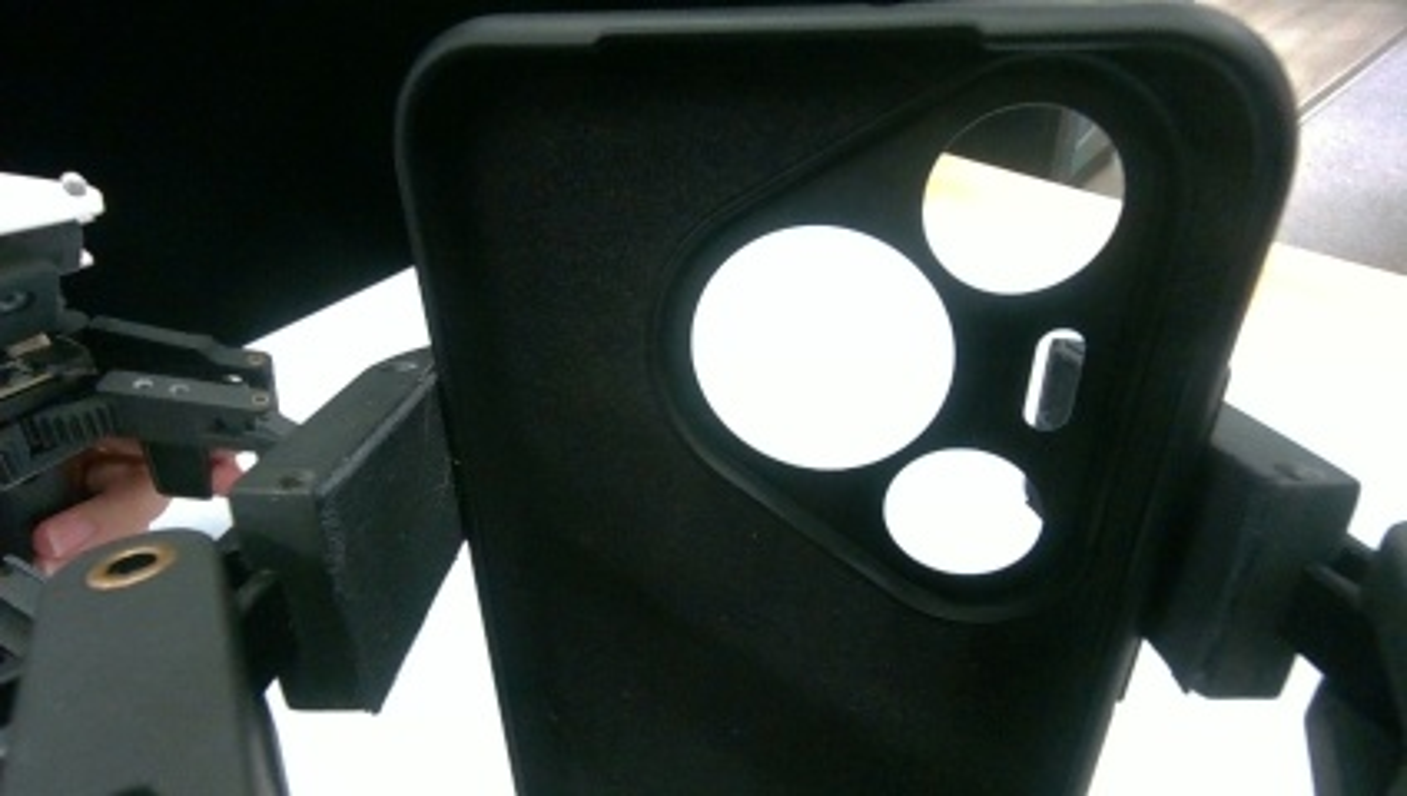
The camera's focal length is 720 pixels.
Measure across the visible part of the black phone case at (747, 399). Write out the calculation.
Real size ≈ 7.8 cm
Edges: (445, 402), (1218, 395)
Size in the image = √((1218 − 445)² + (402 − 395)²) = 773 px
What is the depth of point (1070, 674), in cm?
8.1
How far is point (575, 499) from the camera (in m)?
0.079
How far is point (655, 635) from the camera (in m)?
0.083
